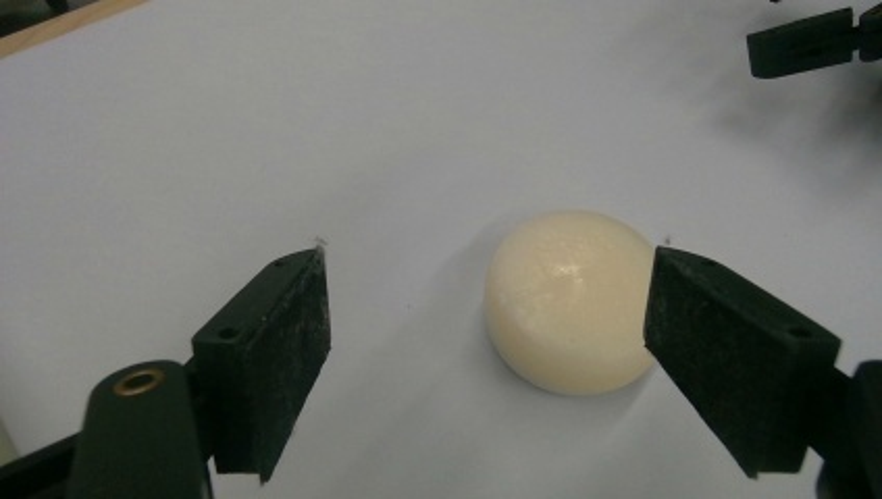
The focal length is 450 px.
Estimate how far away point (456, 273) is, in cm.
19.7
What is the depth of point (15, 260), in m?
0.202
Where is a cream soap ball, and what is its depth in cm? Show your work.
Position in the image: (571, 267)
Opposite edges: (568, 213), (568, 394)
Size in pixels = 394 - 213 = 181 px
Real size ≈ 6.5 cm
Distance = focal length · real size / size in pixels = 450 · 6.5 / 181 = 16.2 cm
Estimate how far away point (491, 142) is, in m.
0.240
